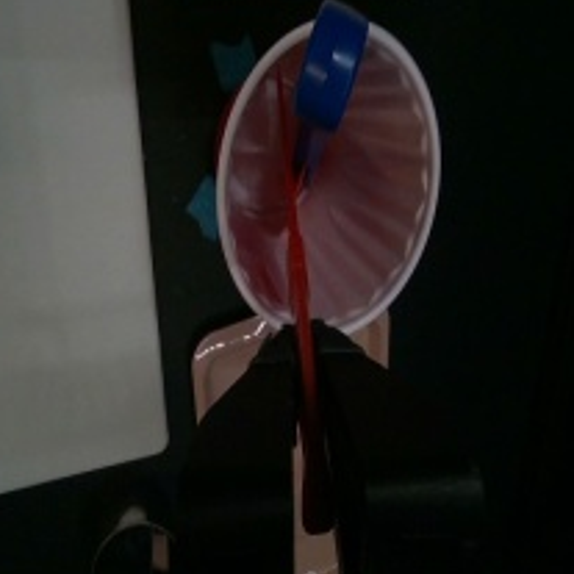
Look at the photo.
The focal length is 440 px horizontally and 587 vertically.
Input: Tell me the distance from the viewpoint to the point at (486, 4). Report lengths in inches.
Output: 12.2 in.
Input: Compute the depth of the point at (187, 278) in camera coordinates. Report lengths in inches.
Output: I'd estimate 11.2 in.
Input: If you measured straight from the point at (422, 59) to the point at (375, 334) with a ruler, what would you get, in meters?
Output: Around 0.155 m, point to point.
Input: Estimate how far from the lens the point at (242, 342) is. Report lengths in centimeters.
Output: It's about 30.8 cm away.
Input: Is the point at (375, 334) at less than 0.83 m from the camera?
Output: yes
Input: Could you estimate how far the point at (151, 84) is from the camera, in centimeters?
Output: It's roughly 24.9 cm from the lens.
